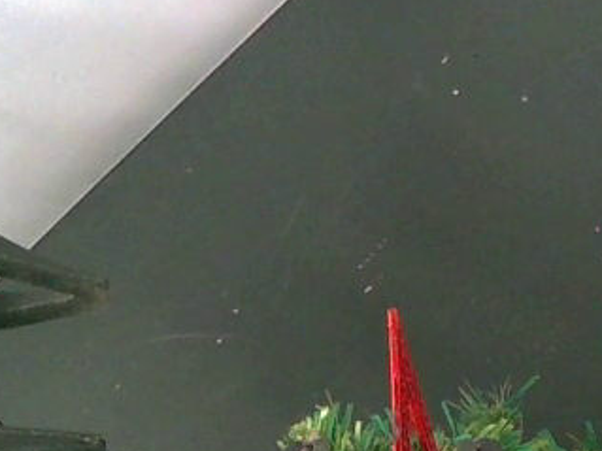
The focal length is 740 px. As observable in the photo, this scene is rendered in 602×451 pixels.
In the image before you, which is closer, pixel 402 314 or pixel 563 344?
pixel 563 344

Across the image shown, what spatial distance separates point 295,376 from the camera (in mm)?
515

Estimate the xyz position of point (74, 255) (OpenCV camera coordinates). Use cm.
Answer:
(-18.9, 2.5, 64.2)

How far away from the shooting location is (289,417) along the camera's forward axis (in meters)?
0.500

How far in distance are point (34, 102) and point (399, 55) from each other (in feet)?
1.036

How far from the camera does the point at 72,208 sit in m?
0.677

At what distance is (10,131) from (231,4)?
0.247m

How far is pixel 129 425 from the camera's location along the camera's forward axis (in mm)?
537

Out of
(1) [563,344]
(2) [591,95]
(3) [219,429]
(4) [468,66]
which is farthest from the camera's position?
(4) [468,66]

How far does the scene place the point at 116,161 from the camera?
73.3 centimetres

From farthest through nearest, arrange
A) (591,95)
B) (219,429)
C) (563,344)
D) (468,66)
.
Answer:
1. (468,66)
2. (591,95)
3. (219,429)
4. (563,344)

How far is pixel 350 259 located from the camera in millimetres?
553

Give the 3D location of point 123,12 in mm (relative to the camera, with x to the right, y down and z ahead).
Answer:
(-155, -189, 670)

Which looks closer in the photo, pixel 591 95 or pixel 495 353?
pixel 495 353

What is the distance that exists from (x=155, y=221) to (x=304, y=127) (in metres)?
0.149

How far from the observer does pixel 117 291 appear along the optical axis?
0.608 metres

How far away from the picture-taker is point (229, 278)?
57.9cm

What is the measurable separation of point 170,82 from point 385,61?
21.8cm

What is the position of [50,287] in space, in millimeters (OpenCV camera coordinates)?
(-108, 27, 332)

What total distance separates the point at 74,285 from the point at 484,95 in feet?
1.280

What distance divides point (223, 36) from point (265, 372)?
1.243 feet

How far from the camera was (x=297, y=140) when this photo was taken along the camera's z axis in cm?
63.5

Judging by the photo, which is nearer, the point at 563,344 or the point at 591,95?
the point at 563,344
